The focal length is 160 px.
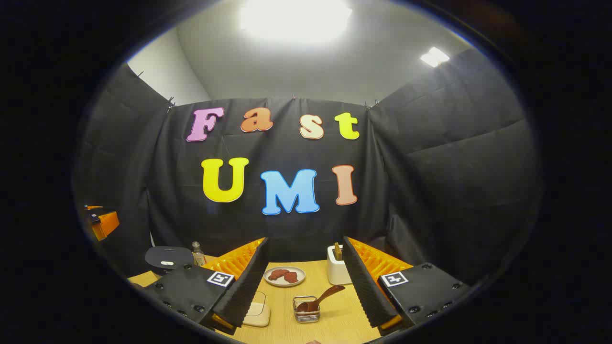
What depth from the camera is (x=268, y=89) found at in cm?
234.8

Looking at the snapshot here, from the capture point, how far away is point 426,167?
2.406 feet

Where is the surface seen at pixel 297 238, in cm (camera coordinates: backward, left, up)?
(-88.7, 5.4, -45.7)

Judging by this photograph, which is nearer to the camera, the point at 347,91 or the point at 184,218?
the point at 184,218

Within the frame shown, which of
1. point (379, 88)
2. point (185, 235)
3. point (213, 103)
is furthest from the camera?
point (379, 88)

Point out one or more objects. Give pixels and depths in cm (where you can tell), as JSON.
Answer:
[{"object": "white holder", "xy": [337, 272], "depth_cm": 48.5}, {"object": "small wire basket", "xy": [306, 309]}, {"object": "desk", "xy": [330, 320]}]

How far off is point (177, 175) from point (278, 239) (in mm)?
857

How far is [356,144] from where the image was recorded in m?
1.14

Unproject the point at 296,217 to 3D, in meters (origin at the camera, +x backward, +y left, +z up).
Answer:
(-0.919, 0.062, -0.300)

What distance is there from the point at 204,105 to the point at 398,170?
66.24 inches

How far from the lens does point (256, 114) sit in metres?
1.05

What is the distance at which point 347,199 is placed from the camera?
39.44 inches

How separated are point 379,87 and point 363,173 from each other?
6.822ft

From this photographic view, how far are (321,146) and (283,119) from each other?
370 millimetres

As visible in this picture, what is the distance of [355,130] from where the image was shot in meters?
1.18

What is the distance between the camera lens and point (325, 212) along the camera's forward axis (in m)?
0.96

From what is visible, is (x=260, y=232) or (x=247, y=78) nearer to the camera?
(x=260, y=232)

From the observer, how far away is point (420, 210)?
74.3 cm
